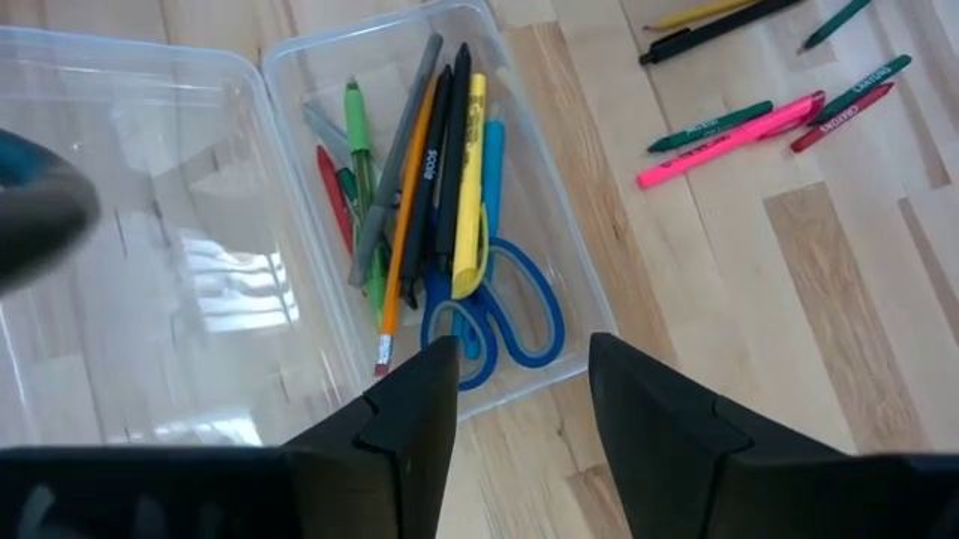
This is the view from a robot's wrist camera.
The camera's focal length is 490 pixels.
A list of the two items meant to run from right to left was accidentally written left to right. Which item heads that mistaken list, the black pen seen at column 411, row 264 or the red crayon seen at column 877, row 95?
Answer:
the black pen
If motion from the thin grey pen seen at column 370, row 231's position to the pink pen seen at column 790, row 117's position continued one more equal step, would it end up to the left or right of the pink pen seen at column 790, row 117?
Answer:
right
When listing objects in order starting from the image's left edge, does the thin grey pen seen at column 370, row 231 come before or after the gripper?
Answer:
before
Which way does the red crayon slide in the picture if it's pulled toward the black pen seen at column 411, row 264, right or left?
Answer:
left
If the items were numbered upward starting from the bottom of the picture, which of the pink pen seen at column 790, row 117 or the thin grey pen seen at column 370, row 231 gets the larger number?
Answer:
the pink pen
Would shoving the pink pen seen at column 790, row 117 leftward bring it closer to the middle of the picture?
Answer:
yes
